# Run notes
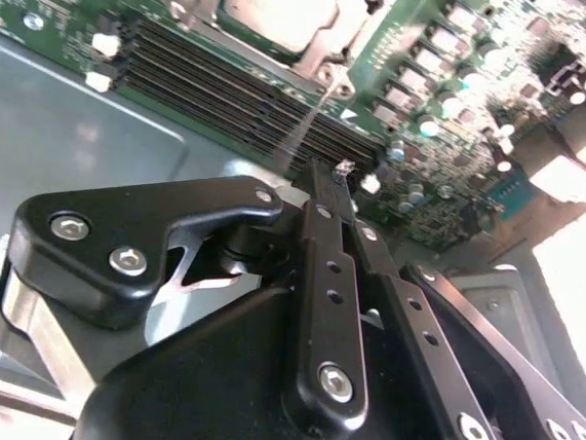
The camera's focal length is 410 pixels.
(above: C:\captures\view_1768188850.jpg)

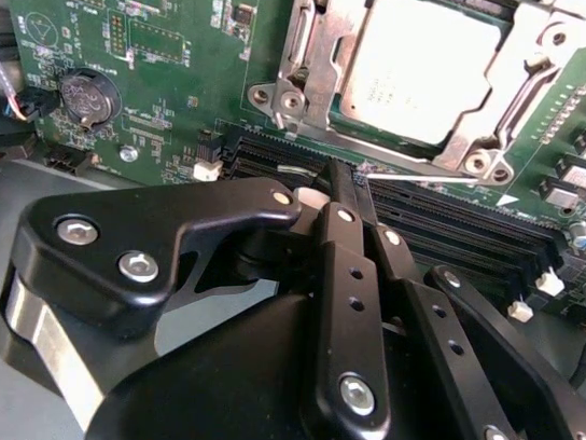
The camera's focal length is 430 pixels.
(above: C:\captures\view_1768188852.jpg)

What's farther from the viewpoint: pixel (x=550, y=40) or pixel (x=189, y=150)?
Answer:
pixel (x=189, y=150)
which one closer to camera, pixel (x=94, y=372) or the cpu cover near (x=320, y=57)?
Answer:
pixel (x=94, y=372)
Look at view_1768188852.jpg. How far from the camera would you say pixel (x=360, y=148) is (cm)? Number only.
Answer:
16.1
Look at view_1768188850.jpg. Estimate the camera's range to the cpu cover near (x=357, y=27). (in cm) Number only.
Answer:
17.0
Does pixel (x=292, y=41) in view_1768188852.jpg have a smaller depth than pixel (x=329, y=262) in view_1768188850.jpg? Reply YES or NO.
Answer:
NO
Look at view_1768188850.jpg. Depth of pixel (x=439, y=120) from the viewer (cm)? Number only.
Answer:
20.2
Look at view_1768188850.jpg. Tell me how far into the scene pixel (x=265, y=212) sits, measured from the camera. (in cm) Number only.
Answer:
10.7
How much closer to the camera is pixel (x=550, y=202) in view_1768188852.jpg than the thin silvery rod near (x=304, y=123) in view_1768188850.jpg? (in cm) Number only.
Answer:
5.7
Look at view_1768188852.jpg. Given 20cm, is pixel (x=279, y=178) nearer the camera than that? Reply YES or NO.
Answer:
YES
